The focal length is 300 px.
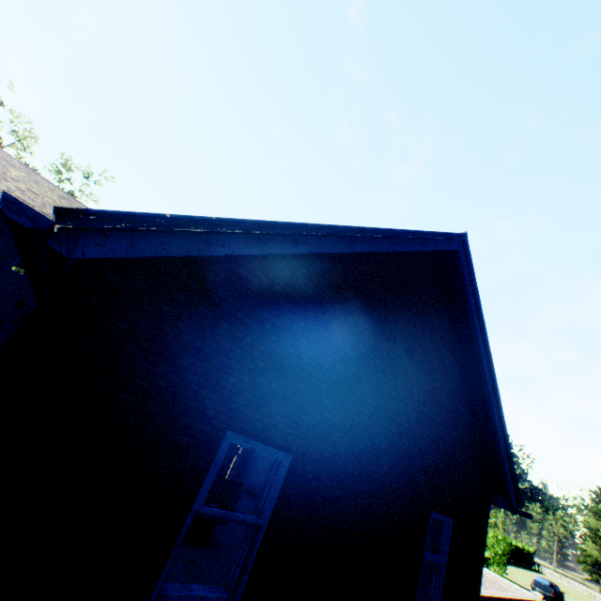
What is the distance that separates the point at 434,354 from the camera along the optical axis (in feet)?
21.0

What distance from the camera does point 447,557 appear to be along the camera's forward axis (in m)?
6.13

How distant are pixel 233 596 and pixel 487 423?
670cm

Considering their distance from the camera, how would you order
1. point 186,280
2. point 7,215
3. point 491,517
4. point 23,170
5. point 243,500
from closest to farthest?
point 7,215 < point 186,280 < point 243,500 < point 23,170 < point 491,517

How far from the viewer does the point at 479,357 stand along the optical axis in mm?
6777

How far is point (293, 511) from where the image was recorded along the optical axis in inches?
150

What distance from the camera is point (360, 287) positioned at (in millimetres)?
4973

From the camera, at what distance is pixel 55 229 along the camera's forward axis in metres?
2.15

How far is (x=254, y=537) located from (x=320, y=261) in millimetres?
3549

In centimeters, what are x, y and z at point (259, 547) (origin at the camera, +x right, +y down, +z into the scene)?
(-47, 285, 346)

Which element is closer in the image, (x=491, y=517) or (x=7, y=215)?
(x=7, y=215)

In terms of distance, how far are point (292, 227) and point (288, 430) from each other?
2524mm

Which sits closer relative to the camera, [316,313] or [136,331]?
[136,331]

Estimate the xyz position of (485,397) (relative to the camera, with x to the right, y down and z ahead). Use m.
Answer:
(4.41, 2.32, 7.19)

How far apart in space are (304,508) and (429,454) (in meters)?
3.29

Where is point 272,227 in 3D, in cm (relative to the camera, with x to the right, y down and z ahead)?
(-29, -76, 316)

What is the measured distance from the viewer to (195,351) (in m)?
3.15

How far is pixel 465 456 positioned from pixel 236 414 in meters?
6.29

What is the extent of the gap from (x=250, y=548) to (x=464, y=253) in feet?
21.1

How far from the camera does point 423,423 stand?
5.93 metres

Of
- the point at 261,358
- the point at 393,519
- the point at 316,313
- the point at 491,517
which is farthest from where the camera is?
the point at 491,517

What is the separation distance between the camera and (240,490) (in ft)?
29.8

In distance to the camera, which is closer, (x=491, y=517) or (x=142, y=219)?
(x=142, y=219)
